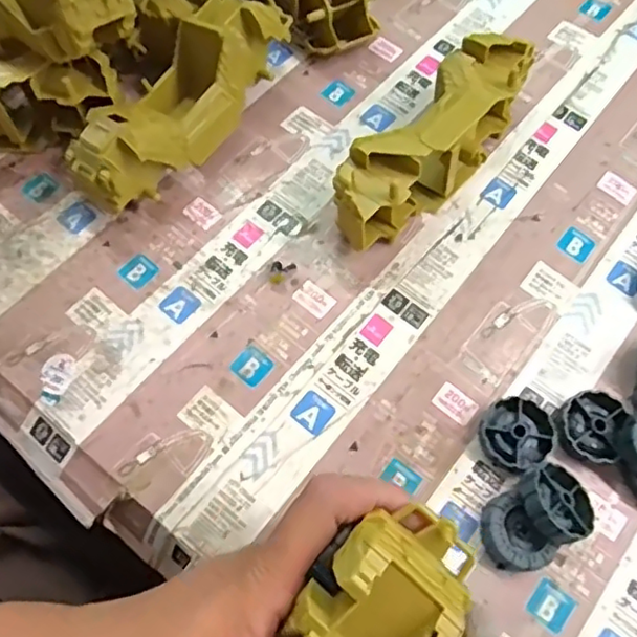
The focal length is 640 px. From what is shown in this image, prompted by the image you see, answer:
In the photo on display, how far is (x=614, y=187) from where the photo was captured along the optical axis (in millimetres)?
424

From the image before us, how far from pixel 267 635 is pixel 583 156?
35.8cm

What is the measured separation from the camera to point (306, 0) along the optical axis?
44.4 centimetres

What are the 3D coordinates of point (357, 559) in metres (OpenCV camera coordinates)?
(0.014, 0.088, 0.232)

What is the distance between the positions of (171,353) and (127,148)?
123mm

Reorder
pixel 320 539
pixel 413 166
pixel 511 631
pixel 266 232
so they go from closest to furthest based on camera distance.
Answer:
1. pixel 320 539
2. pixel 511 631
3. pixel 413 166
4. pixel 266 232

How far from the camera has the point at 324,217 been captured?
41.2 centimetres

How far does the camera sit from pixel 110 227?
41.0 centimetres

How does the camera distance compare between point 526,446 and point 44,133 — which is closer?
point 526,446

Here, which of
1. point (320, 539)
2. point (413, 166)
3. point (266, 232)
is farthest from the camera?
point (266, 232)

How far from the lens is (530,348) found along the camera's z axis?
1.242 feet

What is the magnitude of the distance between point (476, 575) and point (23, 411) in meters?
0.27

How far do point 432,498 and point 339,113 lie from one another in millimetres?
267

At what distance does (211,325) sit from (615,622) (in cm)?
26.7

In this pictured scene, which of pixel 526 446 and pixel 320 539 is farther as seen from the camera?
pixel 526 446

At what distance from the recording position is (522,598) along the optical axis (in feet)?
1.07

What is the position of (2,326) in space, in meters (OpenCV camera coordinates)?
(-0.189, 0.005, 0.383)

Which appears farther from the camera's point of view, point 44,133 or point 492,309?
point 44,133

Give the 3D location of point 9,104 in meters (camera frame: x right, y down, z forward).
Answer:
(-0.222, -0.154, 0.460)

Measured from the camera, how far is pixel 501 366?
37.3 centimetres

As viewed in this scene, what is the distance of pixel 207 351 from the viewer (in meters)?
0.37

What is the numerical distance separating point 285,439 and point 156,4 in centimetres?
29.6

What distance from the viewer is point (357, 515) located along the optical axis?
257mm
